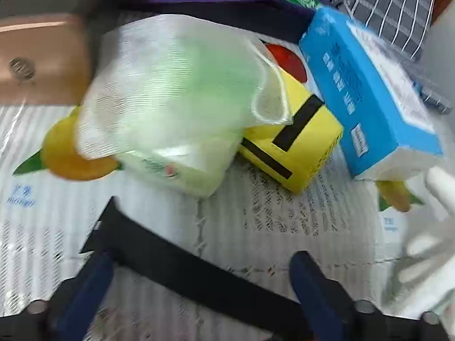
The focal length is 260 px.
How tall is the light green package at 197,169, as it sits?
3 cm
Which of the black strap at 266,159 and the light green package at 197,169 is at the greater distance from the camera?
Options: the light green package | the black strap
the black strap
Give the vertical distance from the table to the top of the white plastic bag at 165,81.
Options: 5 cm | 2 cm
5 cm
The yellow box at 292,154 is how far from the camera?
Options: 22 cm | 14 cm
14 cm
